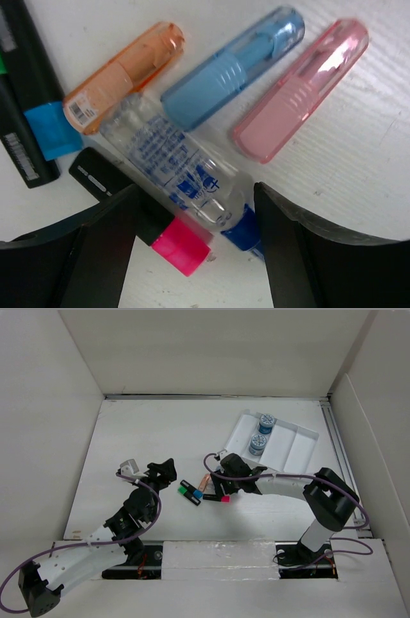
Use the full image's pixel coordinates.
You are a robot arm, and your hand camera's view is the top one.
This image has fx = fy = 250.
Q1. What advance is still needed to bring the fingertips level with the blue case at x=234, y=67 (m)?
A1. around 0.038 m

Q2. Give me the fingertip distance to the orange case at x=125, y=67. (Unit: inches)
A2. around 3.1 in

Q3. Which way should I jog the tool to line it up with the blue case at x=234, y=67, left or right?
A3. right

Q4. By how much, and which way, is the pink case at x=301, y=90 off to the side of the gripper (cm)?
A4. right by 5.3 cm

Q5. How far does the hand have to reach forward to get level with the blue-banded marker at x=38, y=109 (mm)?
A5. around 36 mm

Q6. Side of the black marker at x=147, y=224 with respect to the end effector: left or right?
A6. left

